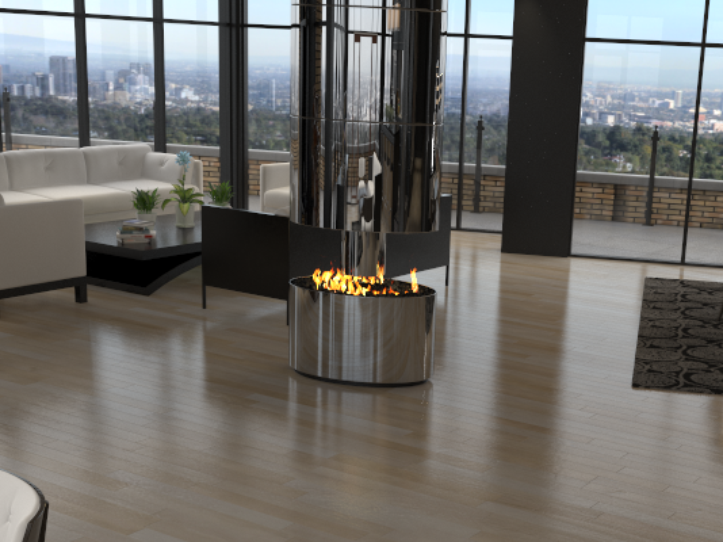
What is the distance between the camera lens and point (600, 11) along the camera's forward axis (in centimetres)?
1116

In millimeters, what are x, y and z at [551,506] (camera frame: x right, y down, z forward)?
(820, 1013, 5054)

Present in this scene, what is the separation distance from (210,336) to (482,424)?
7.95 feet

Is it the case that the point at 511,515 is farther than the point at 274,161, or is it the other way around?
the point at 274,161

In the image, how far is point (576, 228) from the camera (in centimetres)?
1154

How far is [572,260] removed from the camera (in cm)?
1133

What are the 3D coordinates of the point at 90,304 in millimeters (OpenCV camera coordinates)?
(-1941, 252, 8833)

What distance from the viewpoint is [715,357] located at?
7690 millimetres

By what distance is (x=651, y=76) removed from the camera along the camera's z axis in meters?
11.1

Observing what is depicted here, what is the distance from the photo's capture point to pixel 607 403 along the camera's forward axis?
6.63m

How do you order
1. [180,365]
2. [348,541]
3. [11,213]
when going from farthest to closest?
[11,213] → [180,365] → [348,541]

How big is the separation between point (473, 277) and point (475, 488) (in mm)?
5185

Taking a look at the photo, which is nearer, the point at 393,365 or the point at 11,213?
the point at 393,365

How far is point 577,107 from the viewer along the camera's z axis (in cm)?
1124

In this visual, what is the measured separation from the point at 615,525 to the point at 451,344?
3.13 meters

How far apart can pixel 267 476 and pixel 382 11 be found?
2575 mm

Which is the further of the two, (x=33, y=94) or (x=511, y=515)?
(x=33, y=94)

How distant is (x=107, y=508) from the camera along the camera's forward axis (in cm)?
496

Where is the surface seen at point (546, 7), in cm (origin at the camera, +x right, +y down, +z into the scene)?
(171, -241, 1117)

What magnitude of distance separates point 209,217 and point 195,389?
2.17 meters

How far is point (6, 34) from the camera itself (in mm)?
11090

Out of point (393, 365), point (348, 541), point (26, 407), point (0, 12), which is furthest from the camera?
point (0, 12)

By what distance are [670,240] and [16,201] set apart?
5.88 metres
